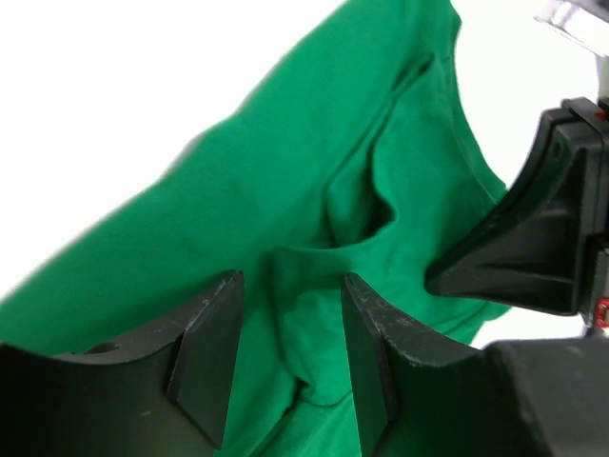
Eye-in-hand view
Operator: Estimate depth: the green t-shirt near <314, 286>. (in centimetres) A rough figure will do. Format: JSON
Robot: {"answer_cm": 16}
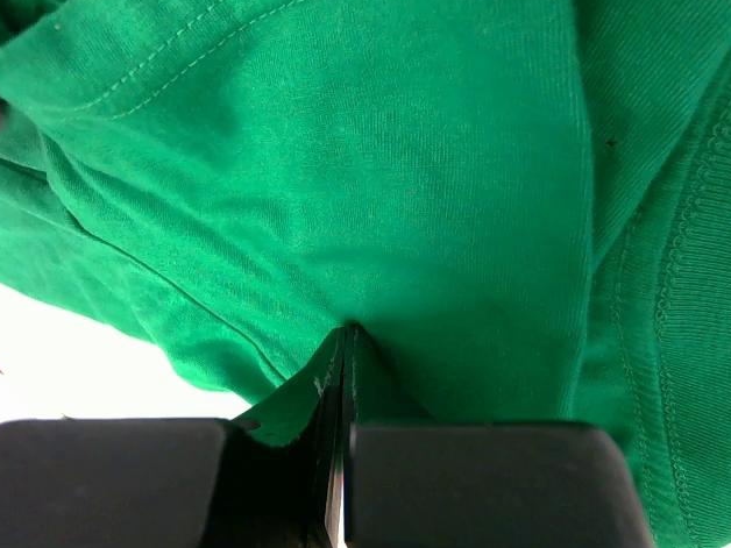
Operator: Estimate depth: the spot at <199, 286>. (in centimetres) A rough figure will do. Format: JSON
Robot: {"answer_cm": 16}
